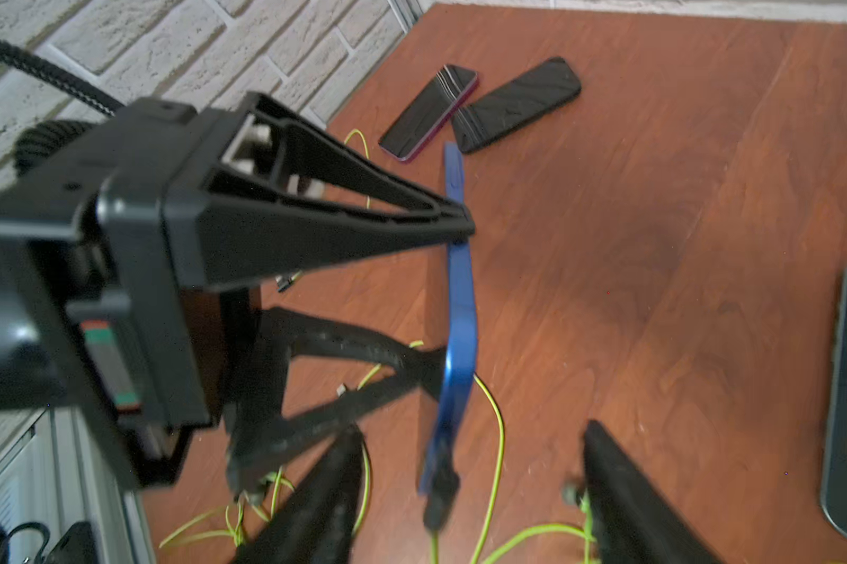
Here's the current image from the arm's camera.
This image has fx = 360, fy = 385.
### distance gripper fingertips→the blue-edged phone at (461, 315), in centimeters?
3.2 cm

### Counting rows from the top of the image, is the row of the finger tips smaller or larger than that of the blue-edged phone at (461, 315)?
larger

